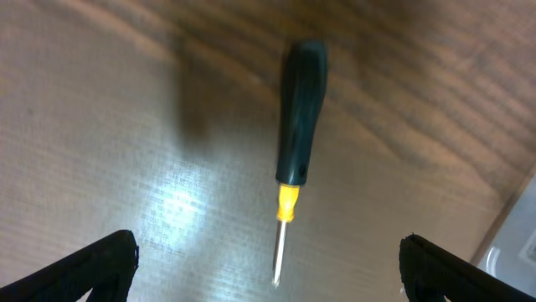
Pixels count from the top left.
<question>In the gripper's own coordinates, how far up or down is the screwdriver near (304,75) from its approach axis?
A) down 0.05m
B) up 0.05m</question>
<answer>B) up 0.05m</answer>
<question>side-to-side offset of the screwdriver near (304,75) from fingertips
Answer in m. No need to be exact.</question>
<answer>right 0.02m</answer>
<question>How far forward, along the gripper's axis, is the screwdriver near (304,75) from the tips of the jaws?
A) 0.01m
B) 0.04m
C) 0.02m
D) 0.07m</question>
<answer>D) 0.07m</answer>
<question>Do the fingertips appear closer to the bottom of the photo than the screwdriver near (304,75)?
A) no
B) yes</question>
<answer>B) yes</answer>
